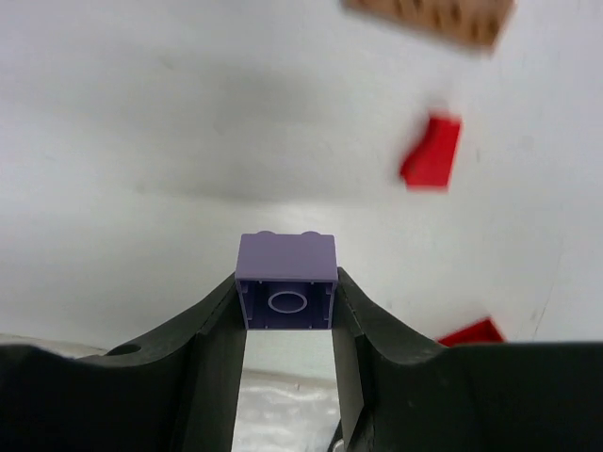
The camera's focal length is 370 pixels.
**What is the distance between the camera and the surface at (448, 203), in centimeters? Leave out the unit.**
19.1

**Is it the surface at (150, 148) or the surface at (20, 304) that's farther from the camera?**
surface at (20, 304)

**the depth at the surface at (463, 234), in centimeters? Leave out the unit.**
19.9

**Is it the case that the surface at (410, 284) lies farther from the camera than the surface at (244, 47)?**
Yes

